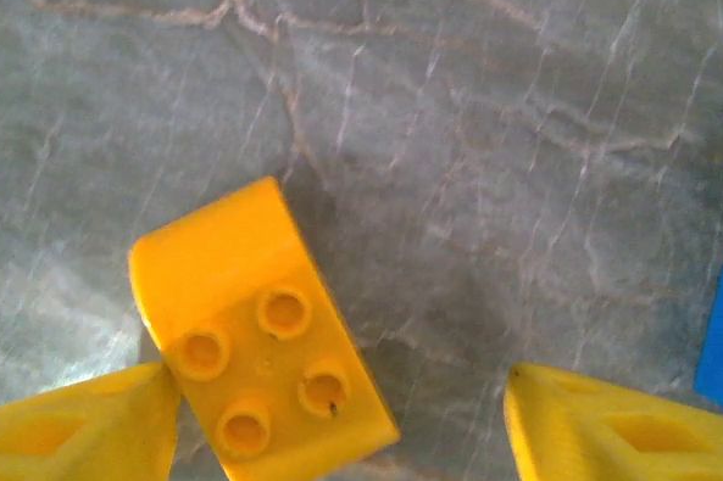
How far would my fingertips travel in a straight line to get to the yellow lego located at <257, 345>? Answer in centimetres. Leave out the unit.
2.0
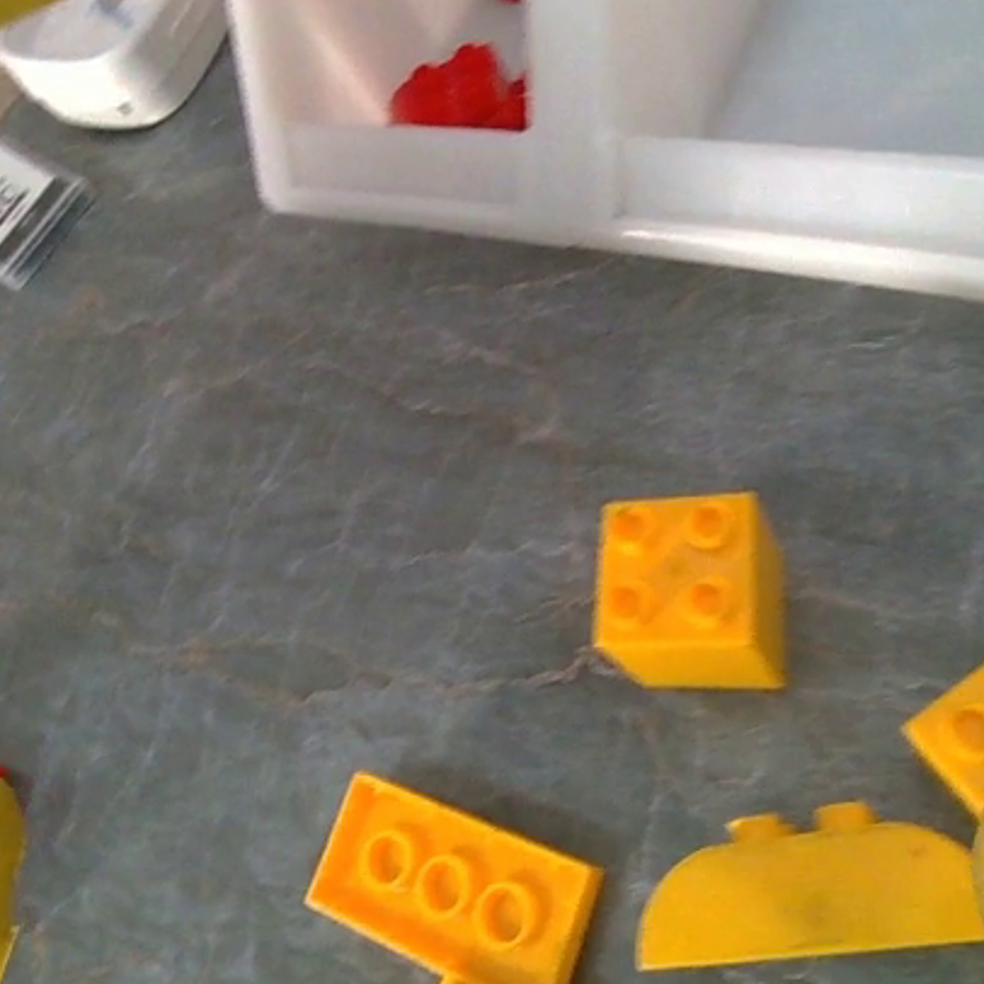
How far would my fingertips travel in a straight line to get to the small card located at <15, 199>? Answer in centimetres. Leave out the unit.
43.1
